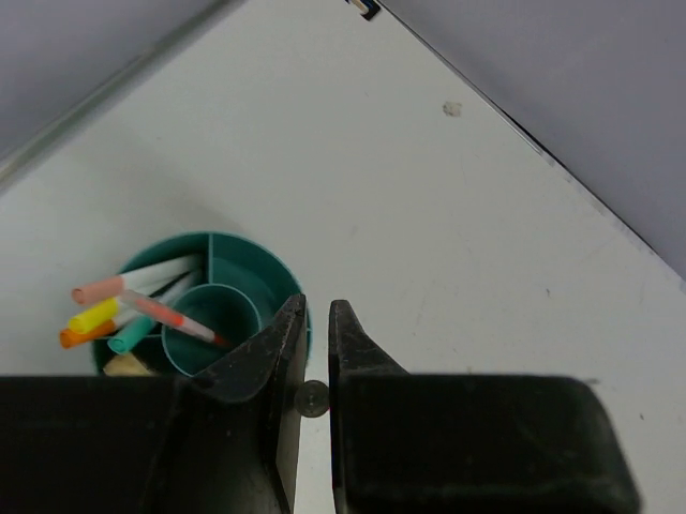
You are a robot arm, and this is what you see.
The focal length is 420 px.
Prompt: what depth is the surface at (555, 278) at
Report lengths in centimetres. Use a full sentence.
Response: The surface at (555, 278) lies at roughly 54.2 cm from the camera.

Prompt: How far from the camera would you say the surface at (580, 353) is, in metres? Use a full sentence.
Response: The depth of the surface at (580, 353) is 0.527 m.

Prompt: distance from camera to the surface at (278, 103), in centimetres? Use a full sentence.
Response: Measured from the camera, the surface at (278, 103) is 46.1 cm away.

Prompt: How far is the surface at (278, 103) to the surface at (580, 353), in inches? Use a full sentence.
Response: The segment joining the surface at (278, 103) and the surface at (580, 353) has a length of 18.8 in.

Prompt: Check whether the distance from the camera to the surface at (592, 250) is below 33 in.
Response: yes

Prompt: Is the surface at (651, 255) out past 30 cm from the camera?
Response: yes

